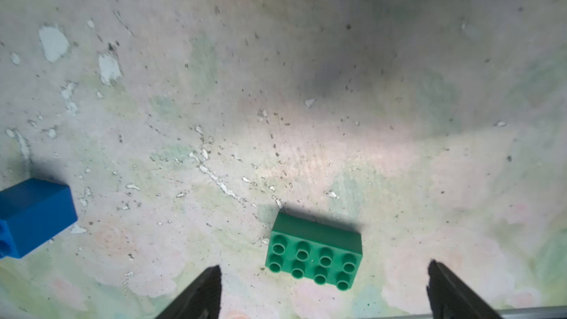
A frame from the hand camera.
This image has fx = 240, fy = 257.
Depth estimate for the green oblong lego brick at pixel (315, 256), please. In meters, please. The depth is 0.164 m.
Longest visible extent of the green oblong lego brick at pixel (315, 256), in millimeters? Somewhere around 62 mm.
